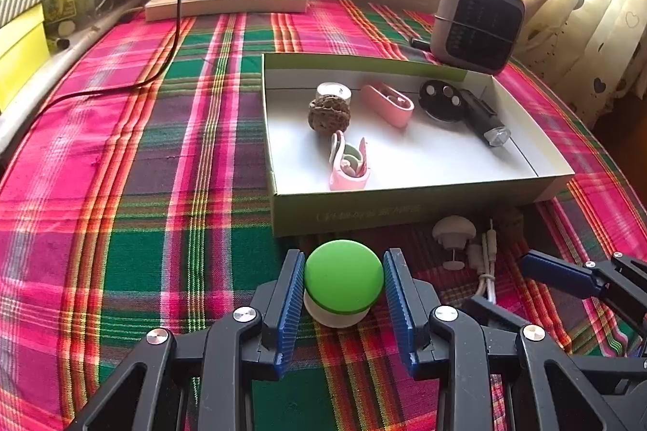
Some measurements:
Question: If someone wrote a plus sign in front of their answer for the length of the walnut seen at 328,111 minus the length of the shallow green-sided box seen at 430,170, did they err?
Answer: Yes.

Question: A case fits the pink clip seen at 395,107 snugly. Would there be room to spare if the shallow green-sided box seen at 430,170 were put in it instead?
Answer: No.

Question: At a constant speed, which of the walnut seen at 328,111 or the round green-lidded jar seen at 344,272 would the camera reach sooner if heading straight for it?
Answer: The round green-lidded jar.

